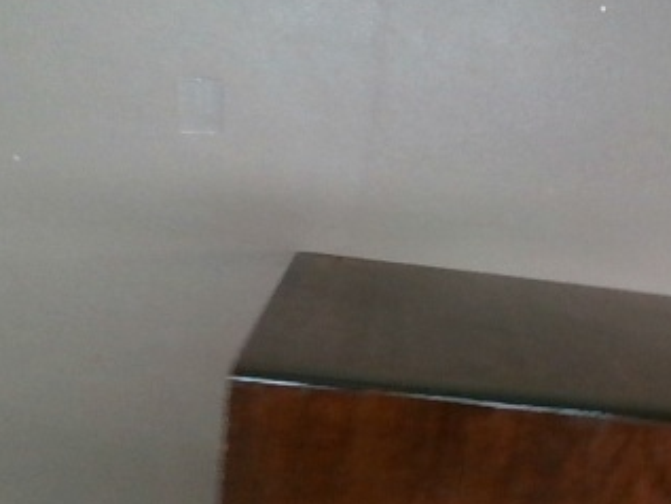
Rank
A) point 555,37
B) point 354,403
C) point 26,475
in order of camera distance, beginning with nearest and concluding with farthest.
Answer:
point 354,403 → point 555,37 → point 26,475

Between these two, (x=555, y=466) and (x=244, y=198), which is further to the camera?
(x=244, y=198)

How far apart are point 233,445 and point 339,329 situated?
0.241ft

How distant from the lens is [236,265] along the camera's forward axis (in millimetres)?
482

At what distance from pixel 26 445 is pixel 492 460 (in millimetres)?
334

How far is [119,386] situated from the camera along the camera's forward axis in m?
0.50

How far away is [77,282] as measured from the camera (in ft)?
1.60

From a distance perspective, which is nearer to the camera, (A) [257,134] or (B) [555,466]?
(B) [555,466]

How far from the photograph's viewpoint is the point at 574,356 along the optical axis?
12.83 inches

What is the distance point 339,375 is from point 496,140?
0.750 ft

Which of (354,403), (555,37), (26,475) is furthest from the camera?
(26,475)

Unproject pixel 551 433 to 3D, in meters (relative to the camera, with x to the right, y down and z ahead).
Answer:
(0.073, 0.061, 0.271)

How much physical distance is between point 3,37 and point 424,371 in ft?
1.03

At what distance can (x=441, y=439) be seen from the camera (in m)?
0.27

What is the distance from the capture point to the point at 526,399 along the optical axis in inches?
10.75

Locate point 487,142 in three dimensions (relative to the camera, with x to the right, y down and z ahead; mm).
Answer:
(87, -62, 461)

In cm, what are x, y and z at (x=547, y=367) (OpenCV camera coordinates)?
(8.2, 4.5, 31.0)

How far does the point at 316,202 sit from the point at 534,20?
15.9cm

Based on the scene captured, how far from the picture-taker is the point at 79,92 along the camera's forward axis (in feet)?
1.54

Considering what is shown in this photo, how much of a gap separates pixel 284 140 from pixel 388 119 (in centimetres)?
5.9

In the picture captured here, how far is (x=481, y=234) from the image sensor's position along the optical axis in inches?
18.54

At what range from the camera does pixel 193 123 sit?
468mm
